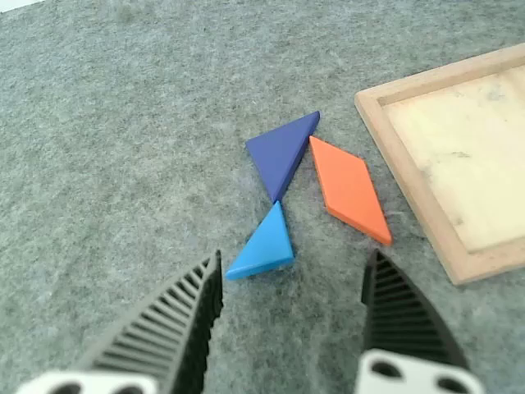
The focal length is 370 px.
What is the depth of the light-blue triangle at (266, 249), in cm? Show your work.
Real span: about 2.2 cm
Endpoints: (250, 238), (286, 264)
Apparent span = sqrt((286 - 250)^2 + (264 - 238)^2) = 44 px
Depth = focal length * real span / apparent span = 370 * 2.2 / 44 = 18.5 cm
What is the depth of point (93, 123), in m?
0.26
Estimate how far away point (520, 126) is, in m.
0.20
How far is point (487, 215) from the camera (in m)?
0.18
